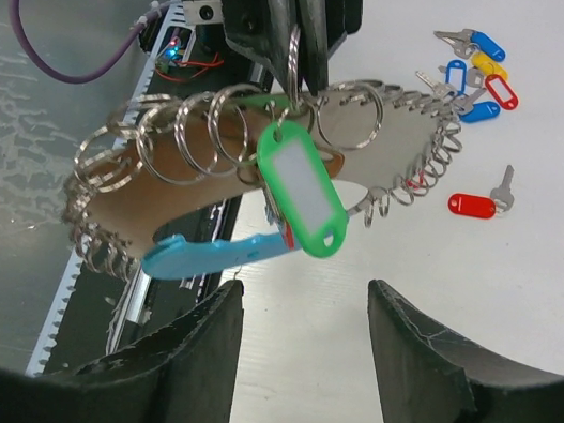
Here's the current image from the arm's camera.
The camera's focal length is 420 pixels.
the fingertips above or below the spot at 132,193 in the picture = Below.
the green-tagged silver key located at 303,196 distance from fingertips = 0.044 m.
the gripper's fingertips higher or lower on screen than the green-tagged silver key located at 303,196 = Lower.
